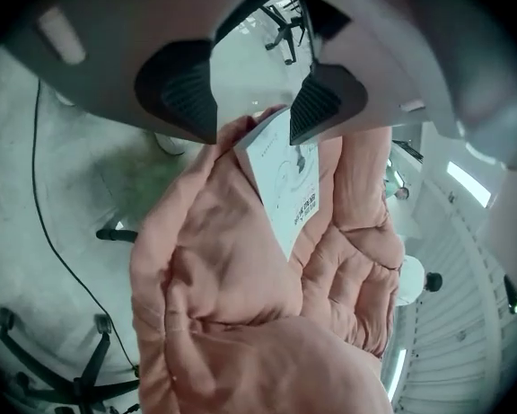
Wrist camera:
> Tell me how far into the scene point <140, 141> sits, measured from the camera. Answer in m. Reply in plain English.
Roughly 0.317 meters from the viewpoint.
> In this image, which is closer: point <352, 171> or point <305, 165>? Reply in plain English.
That's point <305, 165>.
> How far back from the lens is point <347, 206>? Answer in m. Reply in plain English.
Estimated at 0.379 meters.
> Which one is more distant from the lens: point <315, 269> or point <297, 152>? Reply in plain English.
I think point <315, 269>.
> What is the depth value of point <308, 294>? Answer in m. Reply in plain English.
Roughly 0.319 meters.
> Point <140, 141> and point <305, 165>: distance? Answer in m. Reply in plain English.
Looks like 0.475 meters.
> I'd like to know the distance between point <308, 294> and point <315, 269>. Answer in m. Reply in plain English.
It comes to 0.079 meters.
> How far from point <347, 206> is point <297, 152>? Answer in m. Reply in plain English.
Straight line: 0.294 meters.
